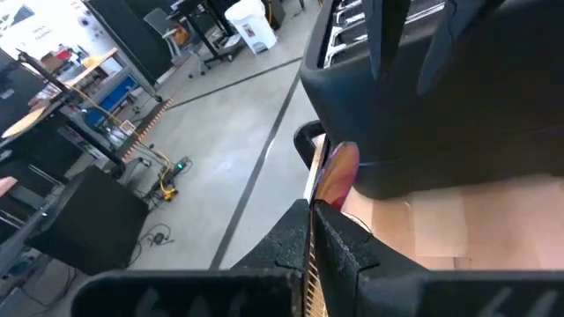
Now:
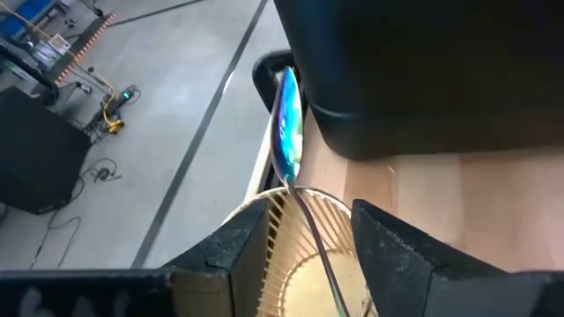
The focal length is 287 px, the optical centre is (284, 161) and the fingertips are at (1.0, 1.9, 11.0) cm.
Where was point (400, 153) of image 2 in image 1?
[414, 190]
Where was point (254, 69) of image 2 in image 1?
[295, 136]
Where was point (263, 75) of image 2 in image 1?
[302, 140]
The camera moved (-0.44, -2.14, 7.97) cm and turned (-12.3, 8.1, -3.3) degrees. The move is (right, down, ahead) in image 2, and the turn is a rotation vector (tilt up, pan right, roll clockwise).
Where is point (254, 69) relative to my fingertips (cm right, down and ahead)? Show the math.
Match in image 1: (295, 136)
Lens distortion: small
With the camera's turn undone = (295, 136) rotated by (12.3, -8.1, 3.3) degrees = (257, 71)
Shift in x = 257 - 254 = 3 px, too small to triangulate
Depth by eye ≈ 33.6 cm
Right of the camera ≈ -3.6 cm
Down from the camera ≈ -10.9 cm
From the fingertips = (right, down, depth) - fingertips = (-3.6, -10.9, 33.6) - (1.0, 1.9, 11.0) = (-4.6, -12.8, 22.6) cm
Between the fingers? no
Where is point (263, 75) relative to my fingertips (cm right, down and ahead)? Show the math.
Match in image 1: (302, 140)
Lens distortion: small
With the camera's turn undone = (302, 140) rotated by (12.3, -8.1, 3.3) degrees = (264, 76)
Shift in x = 264 - 263 = 1 px, too small to triangulate
Depth by eye ≈ 33.3 cm
Right of the camera = (x - centre x) * depth / focal length = (263 - 284) * 33.3 / 287 = -2.4 cm
Down from the camera = (y - centre y) * depth / focal length = (75 - 161) * 33.3 / 287 = -10.0 cm
From the fingertips = (right, down, depth) - fingertips = (-2.4, -10.0, 33.3) - (1.0, 1.9, 11.0) = (-3.4, -11.9, 22.3) cm
Between the fingers? no
